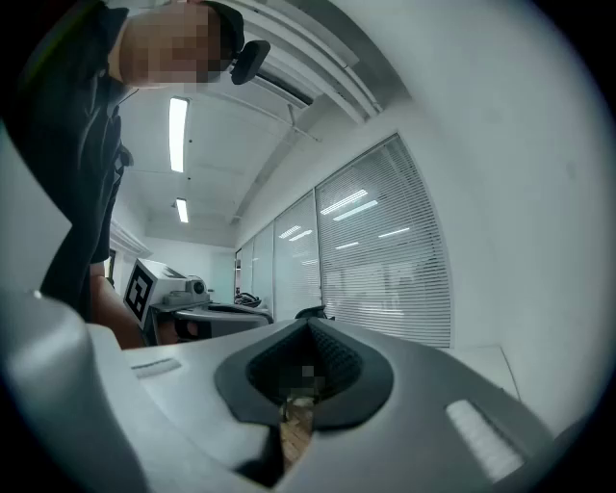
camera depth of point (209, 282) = 461.2cm
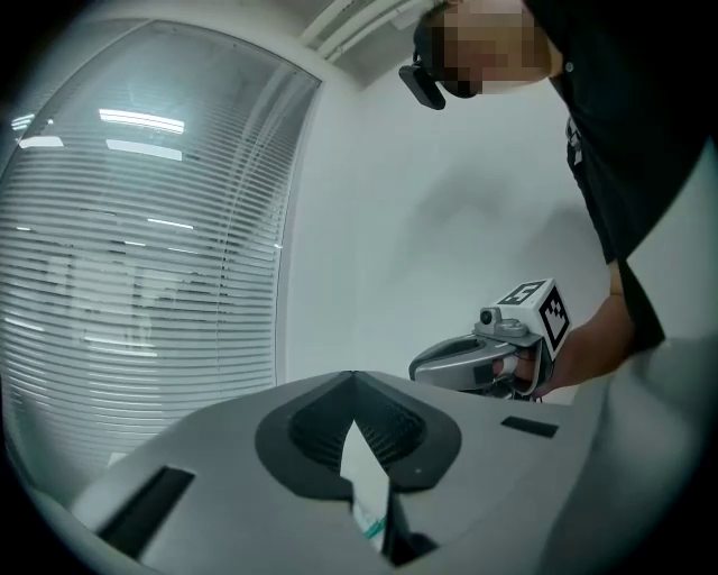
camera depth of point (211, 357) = 36.0cm
